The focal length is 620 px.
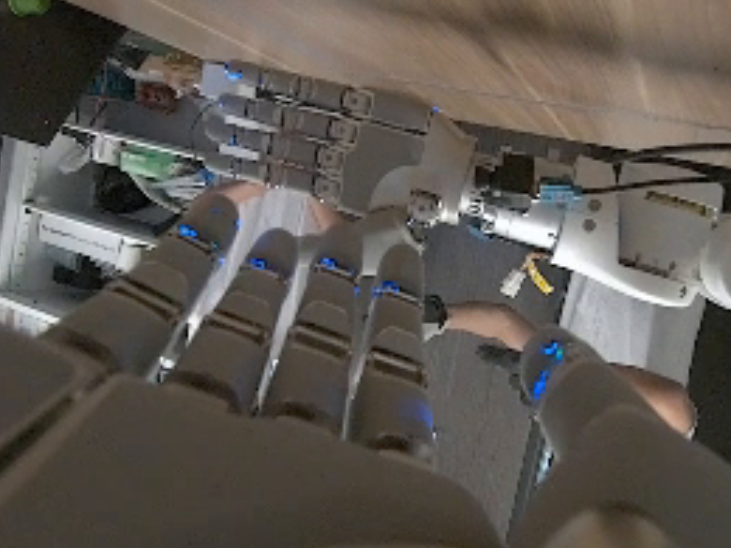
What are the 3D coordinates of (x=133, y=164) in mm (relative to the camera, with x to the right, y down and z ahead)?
(-756, -337, 2140)

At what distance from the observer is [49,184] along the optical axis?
238.0 centimetres

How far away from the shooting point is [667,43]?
0.371 m

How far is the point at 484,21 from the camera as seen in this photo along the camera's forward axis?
0.416 meters

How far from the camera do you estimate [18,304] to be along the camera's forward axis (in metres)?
2.242

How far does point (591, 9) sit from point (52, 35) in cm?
74.0

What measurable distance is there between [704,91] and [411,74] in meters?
0.295

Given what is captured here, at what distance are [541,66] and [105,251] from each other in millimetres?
2031

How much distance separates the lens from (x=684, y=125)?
56.6 cm

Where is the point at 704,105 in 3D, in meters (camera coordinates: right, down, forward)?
(0.278, -0.128, 0.485)

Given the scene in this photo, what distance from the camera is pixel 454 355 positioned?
7.095 feet

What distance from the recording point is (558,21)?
0.381 metres

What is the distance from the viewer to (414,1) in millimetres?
415

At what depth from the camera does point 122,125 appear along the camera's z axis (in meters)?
2.250

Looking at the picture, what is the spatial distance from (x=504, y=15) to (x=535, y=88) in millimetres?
190

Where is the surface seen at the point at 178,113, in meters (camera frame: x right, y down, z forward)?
(-0.684, -0.553, 2.392)
